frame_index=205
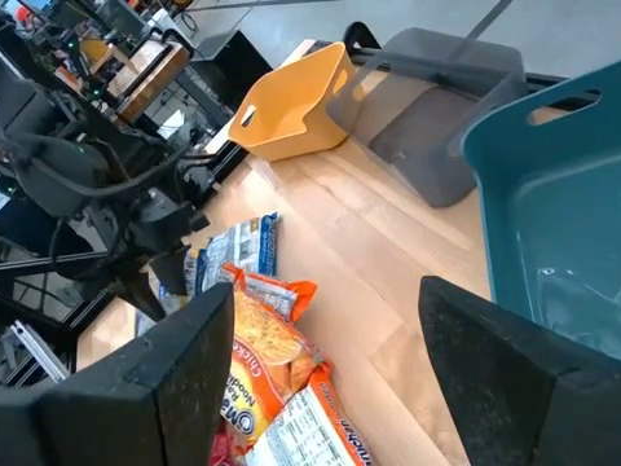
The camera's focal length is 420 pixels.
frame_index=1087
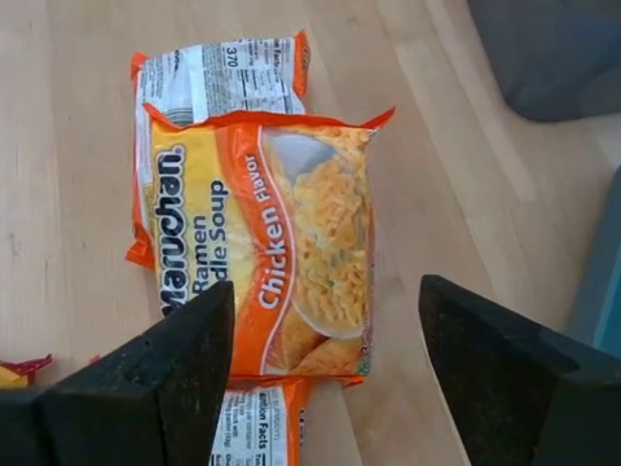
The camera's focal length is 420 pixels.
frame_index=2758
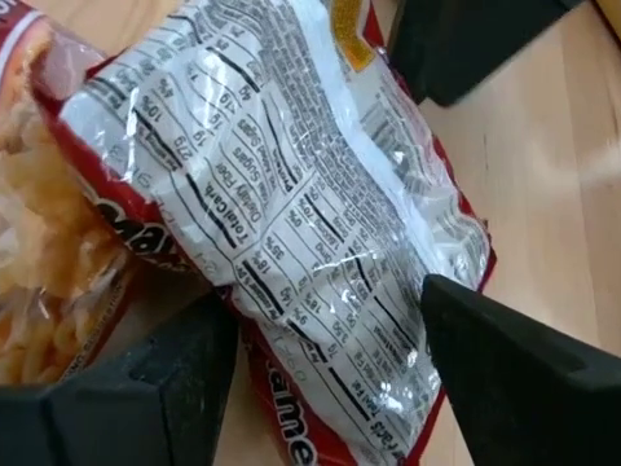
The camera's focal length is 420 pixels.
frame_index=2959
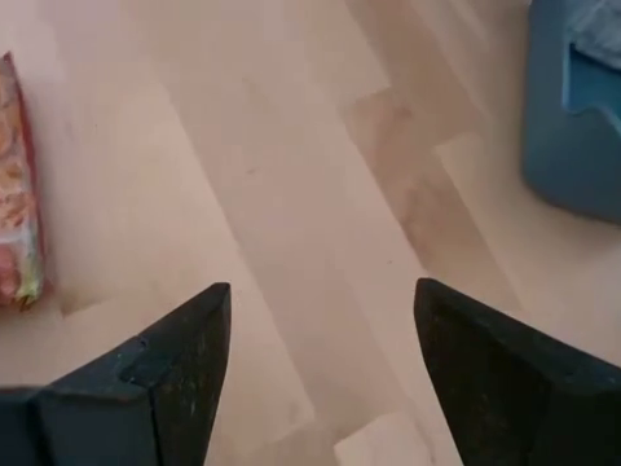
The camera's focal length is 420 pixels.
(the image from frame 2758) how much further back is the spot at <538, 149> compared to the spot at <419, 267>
0.132 m
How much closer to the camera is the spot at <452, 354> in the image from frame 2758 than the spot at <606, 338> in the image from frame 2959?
0.182 m
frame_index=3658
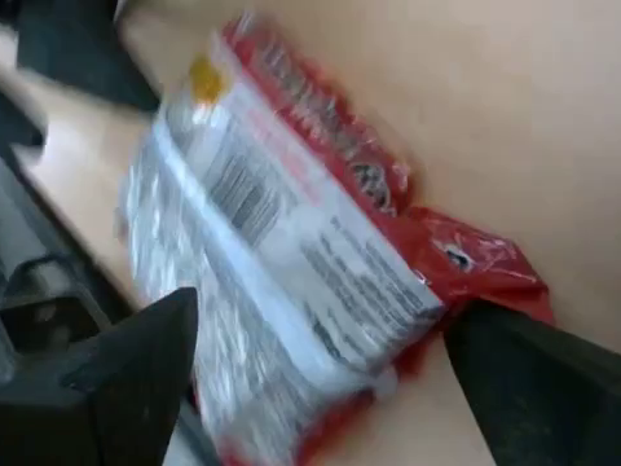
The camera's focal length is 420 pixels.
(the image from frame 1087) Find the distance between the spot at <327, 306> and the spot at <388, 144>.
0.123 m
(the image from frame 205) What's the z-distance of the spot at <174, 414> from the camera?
0.064 m
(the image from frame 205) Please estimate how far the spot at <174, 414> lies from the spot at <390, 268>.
0.372 m
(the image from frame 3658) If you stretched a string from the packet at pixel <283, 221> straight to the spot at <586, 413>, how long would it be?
0.075 m
